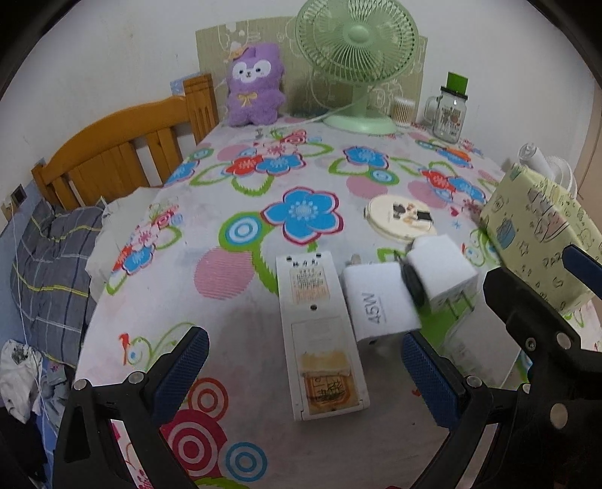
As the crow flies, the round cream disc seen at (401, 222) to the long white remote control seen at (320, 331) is 15 centimeters.
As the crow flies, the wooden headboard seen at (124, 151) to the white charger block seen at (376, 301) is 80 centimeters.
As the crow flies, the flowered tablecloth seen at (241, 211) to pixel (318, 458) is 24 centimeters.
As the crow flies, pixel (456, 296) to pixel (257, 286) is 15 centimeters.
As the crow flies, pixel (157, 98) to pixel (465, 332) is 79 centimeters.
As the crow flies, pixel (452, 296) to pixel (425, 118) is 62 centimeters.
